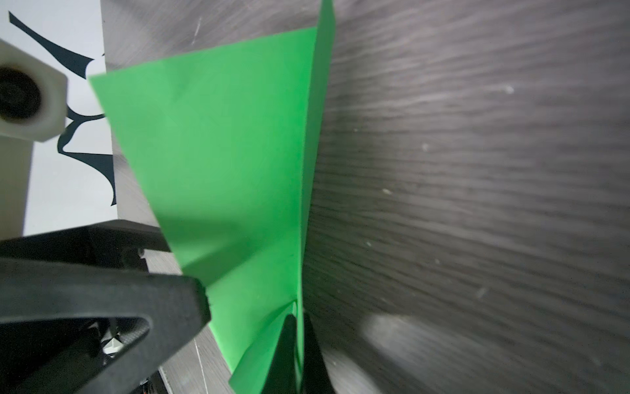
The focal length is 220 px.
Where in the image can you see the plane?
(231,164)

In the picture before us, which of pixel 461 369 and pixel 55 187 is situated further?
pixel 55 187

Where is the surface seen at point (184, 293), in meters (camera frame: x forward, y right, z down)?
(0.067, -0.036, 0.027)

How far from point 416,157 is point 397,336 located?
58 mm

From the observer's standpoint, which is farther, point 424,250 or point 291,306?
point 291,306

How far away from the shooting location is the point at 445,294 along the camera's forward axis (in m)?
0.07

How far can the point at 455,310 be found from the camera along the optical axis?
0.07 m

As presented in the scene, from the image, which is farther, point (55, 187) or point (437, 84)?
point (55, 187)

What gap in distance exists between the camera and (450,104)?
61 millimetres

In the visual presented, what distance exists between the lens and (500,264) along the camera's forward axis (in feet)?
0.19

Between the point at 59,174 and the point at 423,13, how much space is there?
2.241 feet

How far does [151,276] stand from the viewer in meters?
0.07

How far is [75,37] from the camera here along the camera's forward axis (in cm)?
44.4

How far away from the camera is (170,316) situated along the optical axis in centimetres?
6.6

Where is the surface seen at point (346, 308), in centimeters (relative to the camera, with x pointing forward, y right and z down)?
(9.1, 1.8, 4.2)

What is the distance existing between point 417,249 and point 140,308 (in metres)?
0.09

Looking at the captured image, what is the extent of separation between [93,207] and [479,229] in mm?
701

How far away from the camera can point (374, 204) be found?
0.257 ft
